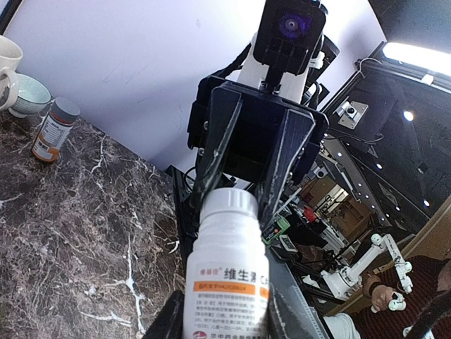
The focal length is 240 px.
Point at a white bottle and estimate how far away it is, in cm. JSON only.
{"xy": [229, 276], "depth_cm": 7.4}
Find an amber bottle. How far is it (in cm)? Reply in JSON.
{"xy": [53, 130], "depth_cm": 32.2}
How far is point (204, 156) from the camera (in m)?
0.121
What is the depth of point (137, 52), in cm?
58.7
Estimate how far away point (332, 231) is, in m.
4.334
